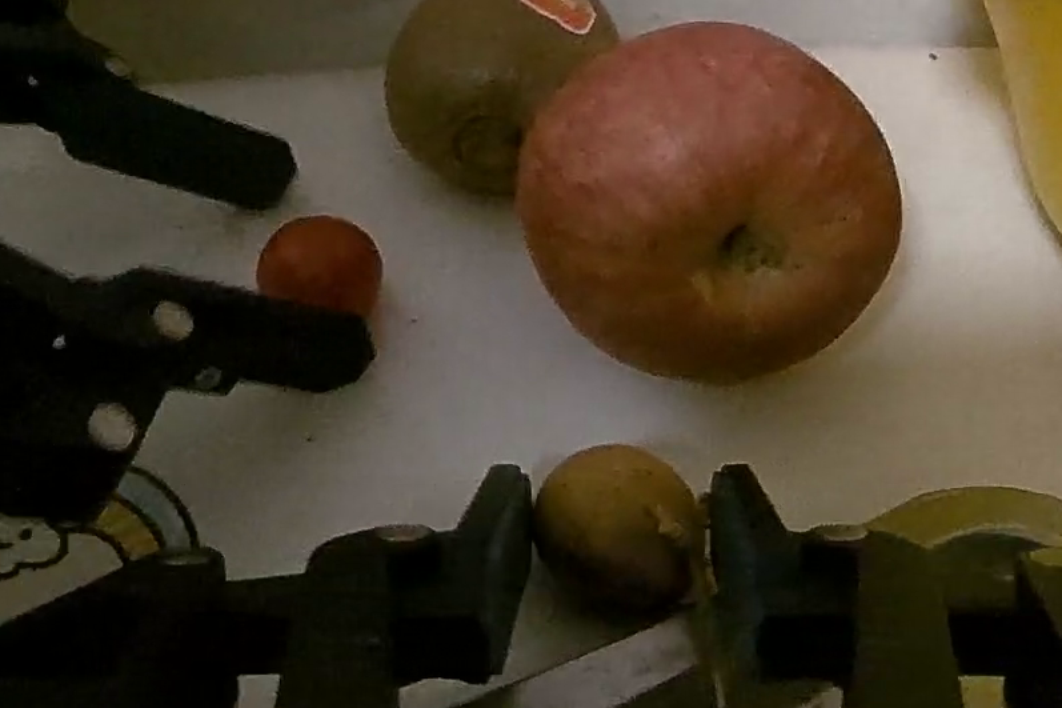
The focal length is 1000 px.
**Question:** Someone behind the camera has a finger on the cherry tomato seen at (316, 259). Should I tell them to slide it left or right to reach the kiwi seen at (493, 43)? Answer in JSON.
**Answer:** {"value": "right"}

**Question:** If you cropped rows off the bottom of the photo one at a time, which of the kiwi or the cherry tomato seen at (316, 259) would disappear first? Answer in JSON.
**Answer:** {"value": "the cherry tomato"}

**Question:** If the robot pushed the kiwi sideways toward the cherry tomato seen at (316, 259), would it push to the left or right, as seen by the camera? Answer in JSON.
**Answer:** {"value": "left"}

**Question:** With the gripper at the image centre, which of its sides is less likely to bump the apple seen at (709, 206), right or left? Answer in JSON.
**Answer:** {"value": "left"}

**Question:** If this image loads line by line from the bottom up, which of the kiwi or the apple appears on screen first? Answer in JSON.
**Answer:** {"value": "the apple"}

**Question:** Was the camera aimed too far right to have the apple centred? Answer in JSON.
**Answer:** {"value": "no"}

